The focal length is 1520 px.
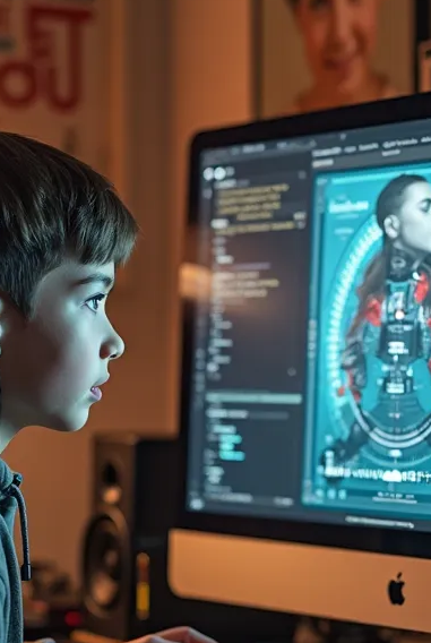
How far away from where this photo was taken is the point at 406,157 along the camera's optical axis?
4.99 feet

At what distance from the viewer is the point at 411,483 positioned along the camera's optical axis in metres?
1.49

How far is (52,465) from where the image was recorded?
2.55 metres

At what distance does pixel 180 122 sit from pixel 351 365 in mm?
1181

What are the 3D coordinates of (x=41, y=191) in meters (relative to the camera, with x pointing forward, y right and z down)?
(1.38, -0.16, -0.12)

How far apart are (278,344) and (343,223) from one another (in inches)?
6.1

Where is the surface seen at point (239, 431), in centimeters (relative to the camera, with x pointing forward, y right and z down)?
(169, 3, 12)

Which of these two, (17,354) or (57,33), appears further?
(57,33)

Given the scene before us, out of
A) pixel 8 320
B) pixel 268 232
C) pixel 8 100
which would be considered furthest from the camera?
pixel 8 100

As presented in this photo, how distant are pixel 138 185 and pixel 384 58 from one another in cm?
61

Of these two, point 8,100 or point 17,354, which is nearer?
point 17,354

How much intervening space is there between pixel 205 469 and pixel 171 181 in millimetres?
1025

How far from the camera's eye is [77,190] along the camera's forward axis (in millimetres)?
1407

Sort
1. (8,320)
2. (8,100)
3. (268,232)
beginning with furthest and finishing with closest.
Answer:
(8,100) > (268,232) > (8,320)

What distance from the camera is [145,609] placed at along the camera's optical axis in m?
1.91

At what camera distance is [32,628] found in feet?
6.42

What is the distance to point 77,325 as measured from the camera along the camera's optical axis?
55.6 inches

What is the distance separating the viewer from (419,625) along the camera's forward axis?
4.79ft

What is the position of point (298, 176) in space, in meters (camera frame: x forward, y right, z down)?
(1.65, 0.09, -0.16)

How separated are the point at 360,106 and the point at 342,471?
1.23ft

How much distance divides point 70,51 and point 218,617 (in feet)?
3.56

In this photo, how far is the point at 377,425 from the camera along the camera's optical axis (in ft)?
5.00

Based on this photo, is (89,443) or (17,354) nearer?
(17,354)
